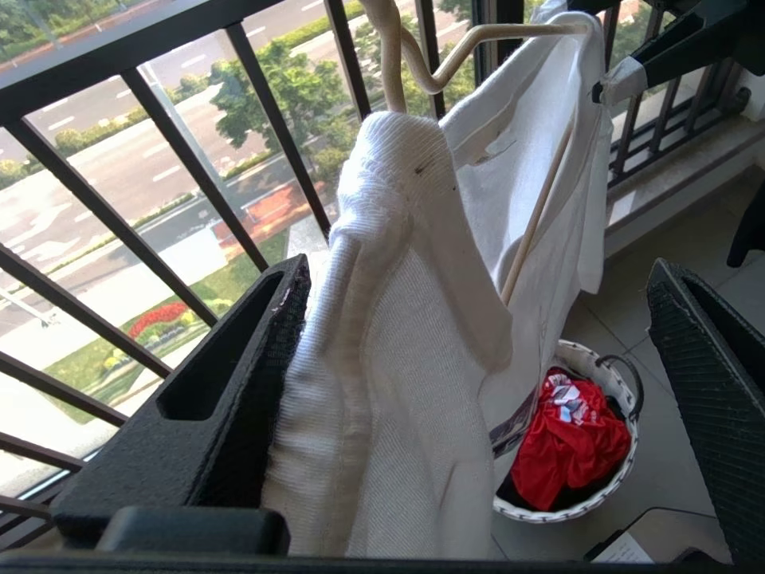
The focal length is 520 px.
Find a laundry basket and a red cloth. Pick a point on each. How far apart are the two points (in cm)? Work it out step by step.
Laundry basket: at (573, 357), depth: about 115.3 cm
Red cloth: at (577, 443), depth: about 100.7 cm
Difference across the image: about 15.3 cm
Depth difference = 115.3 - 100.7 = 14.6 cm
Straight-line distance = sqrt(difference across the image^2 + depth difference^2) = sqrt(15.3^2 + 14.6^2) = 21.1 cm
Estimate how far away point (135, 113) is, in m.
0.666
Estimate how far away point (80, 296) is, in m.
0.830
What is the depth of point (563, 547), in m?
1.240
